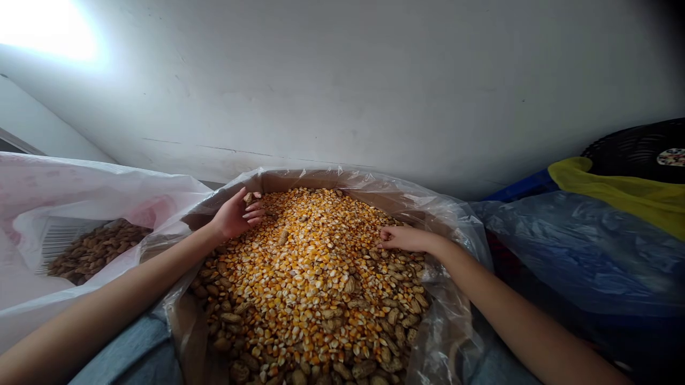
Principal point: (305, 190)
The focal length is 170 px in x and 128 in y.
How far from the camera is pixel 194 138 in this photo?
16.73 inches

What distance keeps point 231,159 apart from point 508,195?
66.6 centimetres

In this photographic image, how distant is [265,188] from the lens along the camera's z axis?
421 mm

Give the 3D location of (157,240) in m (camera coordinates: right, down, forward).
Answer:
(-0.230, 0.103, 0.262)

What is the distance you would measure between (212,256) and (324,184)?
1.001 feet

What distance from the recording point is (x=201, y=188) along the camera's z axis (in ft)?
1.306

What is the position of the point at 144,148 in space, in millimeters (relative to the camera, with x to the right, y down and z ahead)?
(-470, -164, 493)

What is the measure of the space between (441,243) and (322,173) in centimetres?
27.1

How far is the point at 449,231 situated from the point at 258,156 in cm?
45.3

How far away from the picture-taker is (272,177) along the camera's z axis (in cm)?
38.2

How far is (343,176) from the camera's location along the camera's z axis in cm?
41.9

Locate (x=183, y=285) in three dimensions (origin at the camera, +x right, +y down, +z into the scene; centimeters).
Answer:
(-15.7, 16.1, 21.7)

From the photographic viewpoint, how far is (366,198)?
0.432 meters

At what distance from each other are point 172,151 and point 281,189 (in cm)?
35.4

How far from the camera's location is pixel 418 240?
0.261 metres

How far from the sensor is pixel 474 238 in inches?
10.71

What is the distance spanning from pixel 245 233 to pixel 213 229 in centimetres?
9.0

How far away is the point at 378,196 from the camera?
41.3 cm
